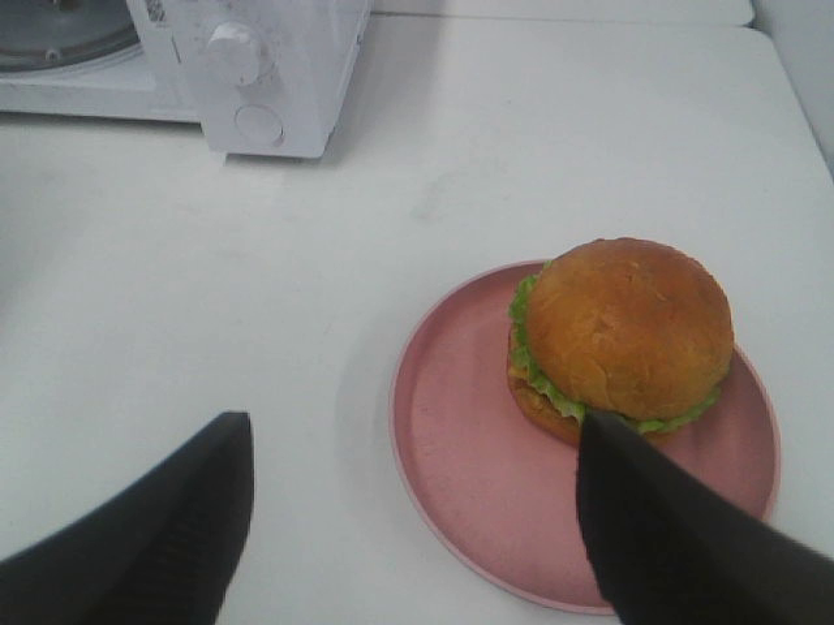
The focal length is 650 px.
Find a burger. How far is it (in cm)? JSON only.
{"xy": [626, 327], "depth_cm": 29.9}
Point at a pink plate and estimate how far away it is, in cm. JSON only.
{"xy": [456, 431], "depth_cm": 38.0}
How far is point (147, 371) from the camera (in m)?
0.42
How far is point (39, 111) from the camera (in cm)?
53.3
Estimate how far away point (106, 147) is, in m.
0.56
